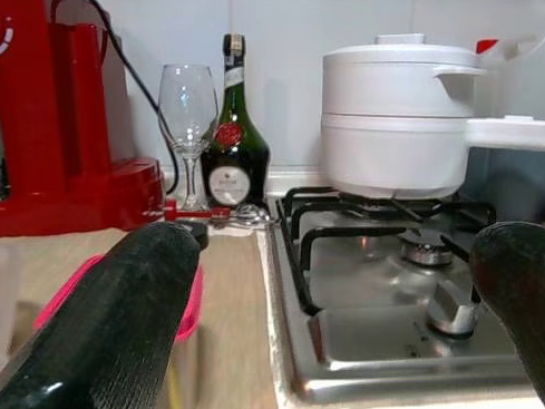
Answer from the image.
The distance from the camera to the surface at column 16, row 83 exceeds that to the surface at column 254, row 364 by 21.9 centimetres.
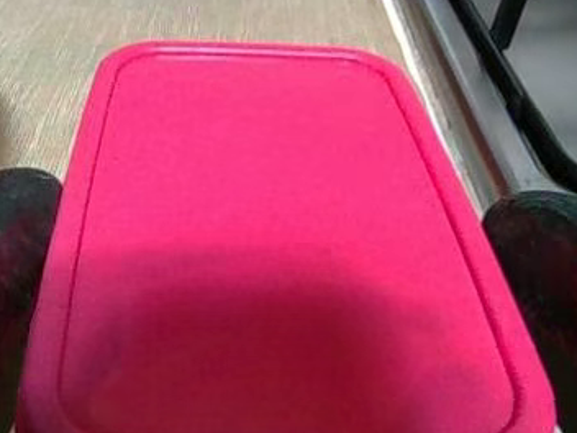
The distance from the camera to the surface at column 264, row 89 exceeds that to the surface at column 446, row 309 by 3.4 centimetres.
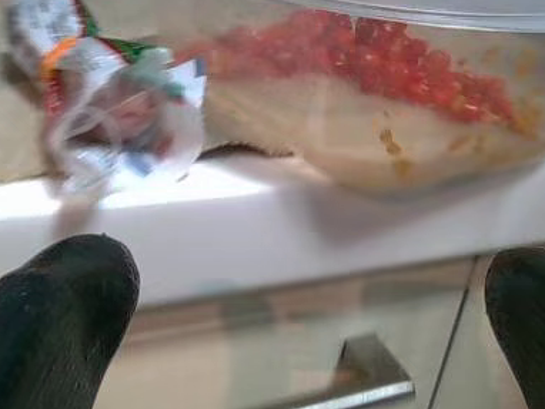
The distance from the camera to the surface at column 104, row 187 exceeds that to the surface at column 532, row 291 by 7.0 centimetres.
